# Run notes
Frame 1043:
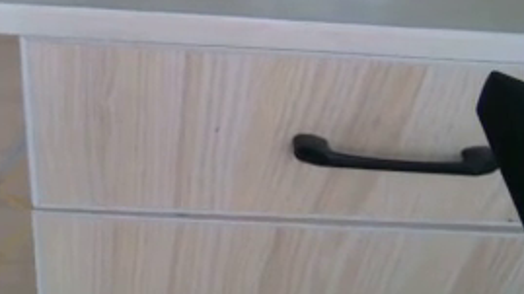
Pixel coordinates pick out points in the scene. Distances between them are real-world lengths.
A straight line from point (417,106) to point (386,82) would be 2.9 centimeters long.
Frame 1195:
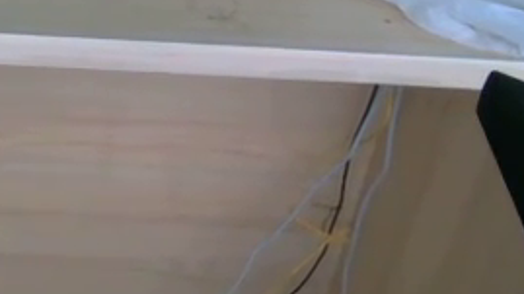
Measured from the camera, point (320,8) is 36.7 centimeters away.
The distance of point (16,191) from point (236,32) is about 77.6 centimeters.
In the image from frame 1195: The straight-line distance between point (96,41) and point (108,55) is 0.9 centimeters.
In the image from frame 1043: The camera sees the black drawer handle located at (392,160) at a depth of 40.1 centimeters.
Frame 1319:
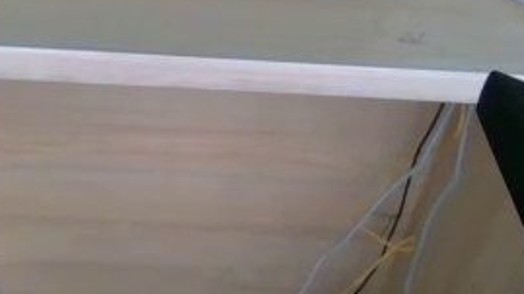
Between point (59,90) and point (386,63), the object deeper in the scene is point (59,90).
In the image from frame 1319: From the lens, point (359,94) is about 32.2 centimeters away.
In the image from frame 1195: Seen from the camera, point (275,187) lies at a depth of 102.7 centimeters.
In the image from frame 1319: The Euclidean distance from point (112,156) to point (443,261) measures 51.1 centimeters.
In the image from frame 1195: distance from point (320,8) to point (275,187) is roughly 67.6 centimeters
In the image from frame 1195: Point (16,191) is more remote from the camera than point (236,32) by 66.2 centimeters.
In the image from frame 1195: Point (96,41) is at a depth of 30.3 centimeters.
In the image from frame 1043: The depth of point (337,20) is 34.9 centimeters.
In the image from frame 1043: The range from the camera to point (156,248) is 44.8 centimeters.
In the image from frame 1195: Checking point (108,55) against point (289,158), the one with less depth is point (108,55).
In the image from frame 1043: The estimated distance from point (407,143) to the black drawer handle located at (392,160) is 1.8 centimeters.
